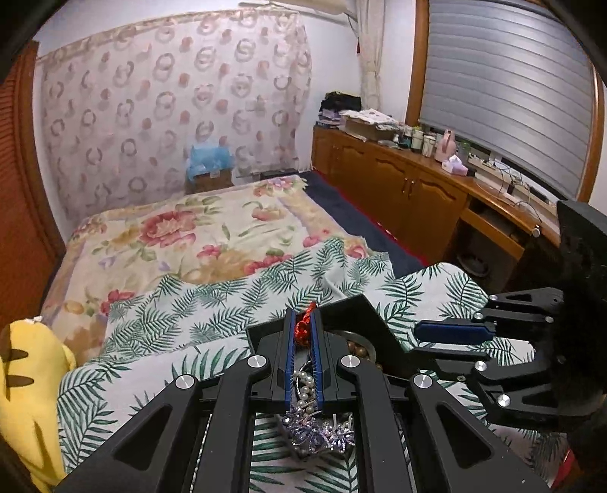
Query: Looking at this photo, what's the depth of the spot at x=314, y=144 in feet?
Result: 6.8 feet
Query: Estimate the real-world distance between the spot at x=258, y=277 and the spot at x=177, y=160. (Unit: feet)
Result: 4.9 feet
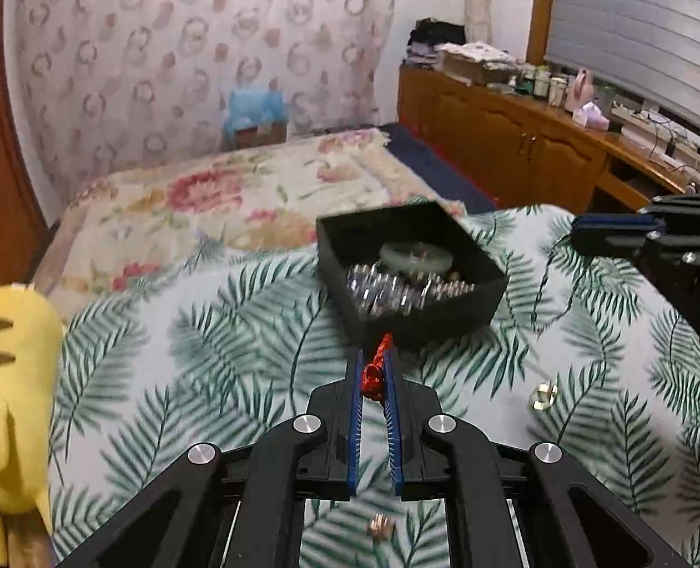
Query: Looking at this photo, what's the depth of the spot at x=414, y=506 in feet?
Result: 0.6 feet
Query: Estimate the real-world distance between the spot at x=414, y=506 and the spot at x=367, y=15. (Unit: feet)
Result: 7.5 feet
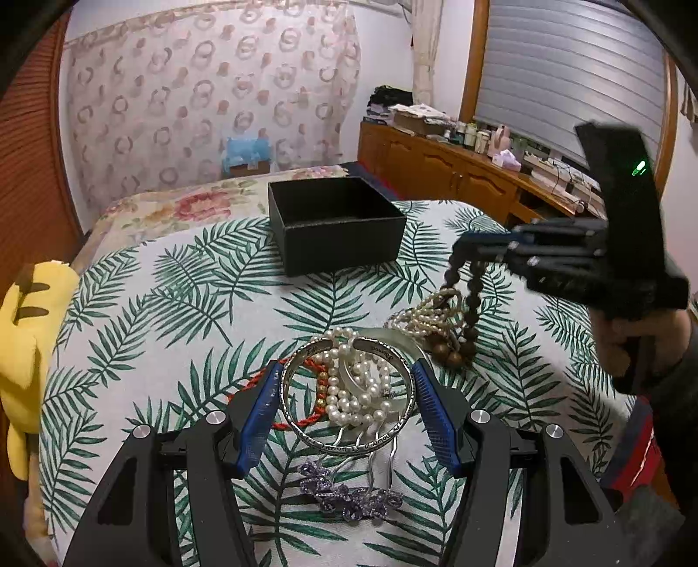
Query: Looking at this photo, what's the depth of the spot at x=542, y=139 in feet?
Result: 3.8 feet
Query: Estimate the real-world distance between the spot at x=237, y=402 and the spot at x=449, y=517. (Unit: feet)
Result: 0.5 feet
